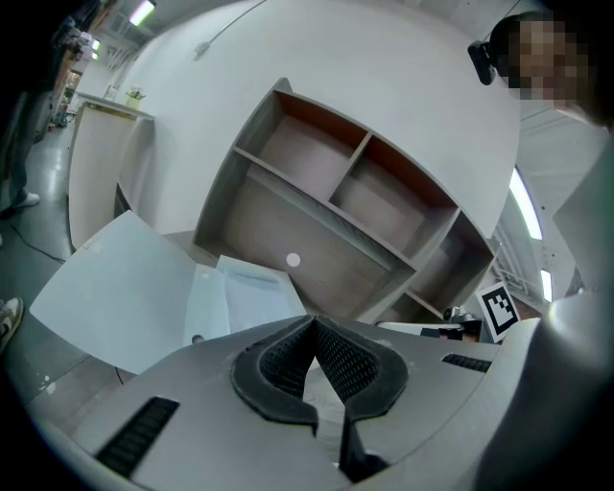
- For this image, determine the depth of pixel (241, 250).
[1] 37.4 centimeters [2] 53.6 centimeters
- 2
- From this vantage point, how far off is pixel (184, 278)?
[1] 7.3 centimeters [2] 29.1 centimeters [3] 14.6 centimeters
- 2
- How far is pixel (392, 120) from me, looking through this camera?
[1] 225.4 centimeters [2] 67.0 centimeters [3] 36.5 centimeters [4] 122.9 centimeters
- 3
